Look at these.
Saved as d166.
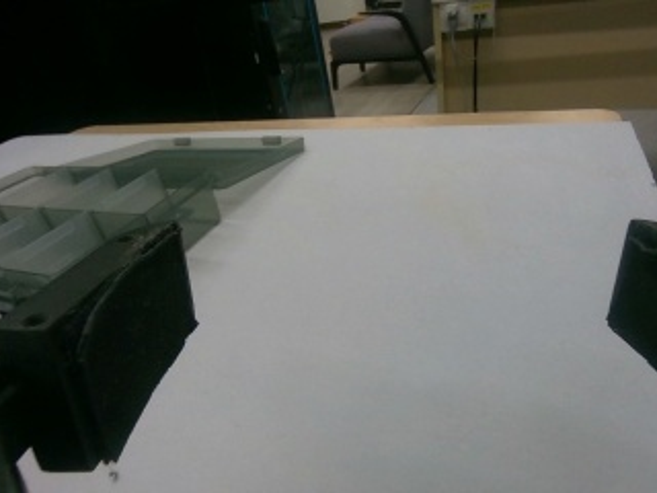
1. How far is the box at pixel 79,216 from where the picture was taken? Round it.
12 inches
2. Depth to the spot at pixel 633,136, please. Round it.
13 inches
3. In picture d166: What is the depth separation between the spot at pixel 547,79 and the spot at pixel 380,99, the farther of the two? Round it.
64 inches
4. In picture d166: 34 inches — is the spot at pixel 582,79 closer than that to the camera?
No
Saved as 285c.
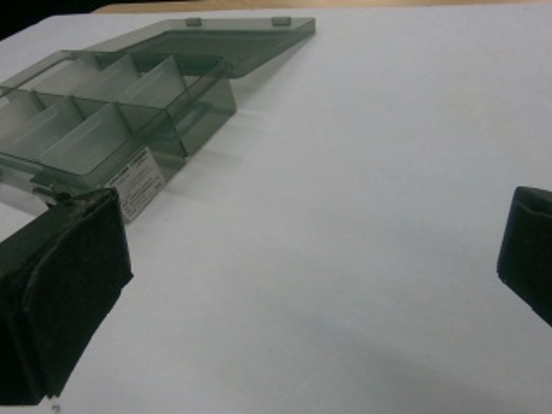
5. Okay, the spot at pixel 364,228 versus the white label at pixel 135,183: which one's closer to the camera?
The spot at pixel 364,228
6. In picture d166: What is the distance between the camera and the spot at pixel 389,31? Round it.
119 inches
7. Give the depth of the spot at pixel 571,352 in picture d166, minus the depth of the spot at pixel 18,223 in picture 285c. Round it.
-3 inches
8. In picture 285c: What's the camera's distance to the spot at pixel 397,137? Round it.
9 inches
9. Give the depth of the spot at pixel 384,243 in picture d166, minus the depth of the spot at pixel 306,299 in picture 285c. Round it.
5 inches
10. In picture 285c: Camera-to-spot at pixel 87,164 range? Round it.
9 inches
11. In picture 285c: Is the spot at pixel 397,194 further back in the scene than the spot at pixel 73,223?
Yes
